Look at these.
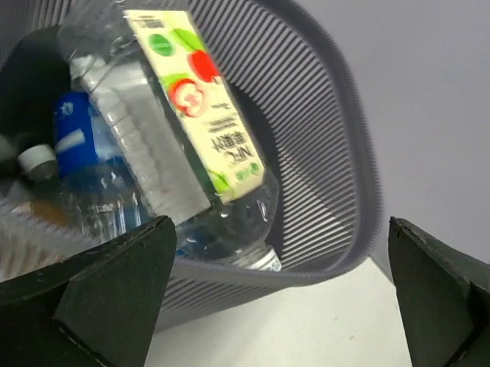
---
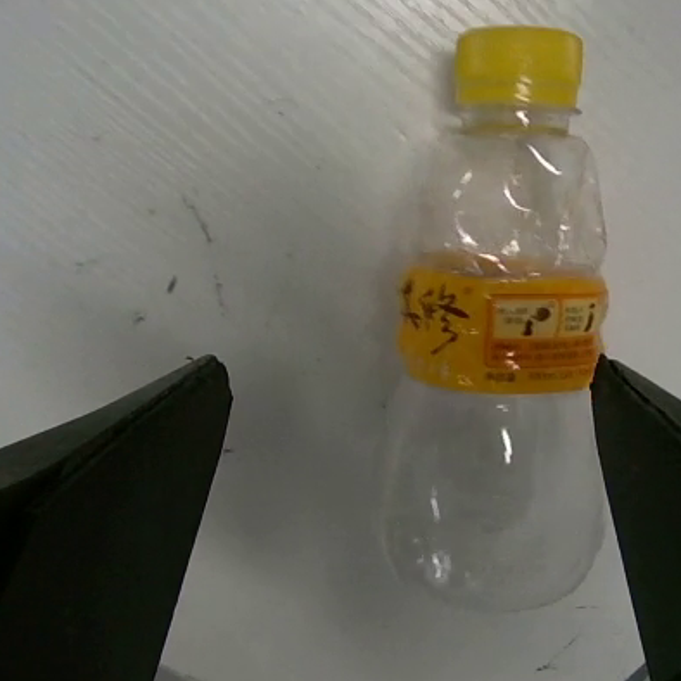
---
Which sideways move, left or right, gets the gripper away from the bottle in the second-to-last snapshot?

Right

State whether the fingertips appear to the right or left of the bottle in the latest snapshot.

Left

